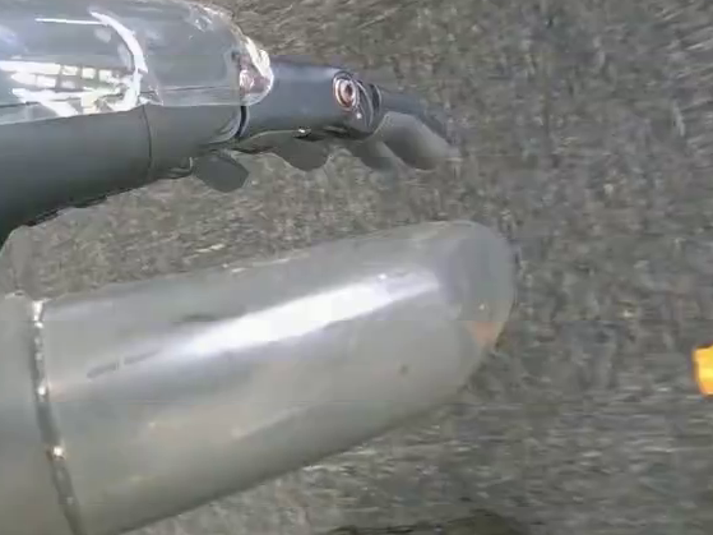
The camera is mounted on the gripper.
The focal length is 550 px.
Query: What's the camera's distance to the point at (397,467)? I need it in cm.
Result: 59.1 centimeters
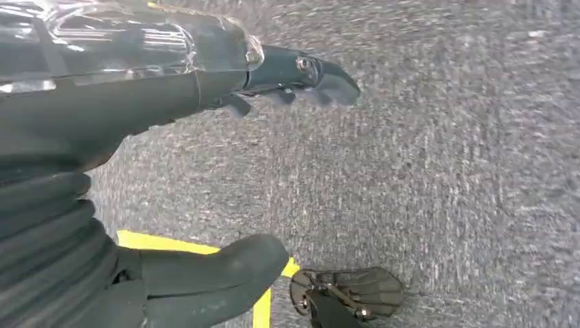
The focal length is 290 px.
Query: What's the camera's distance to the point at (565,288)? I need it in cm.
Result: 46.6 centimeters
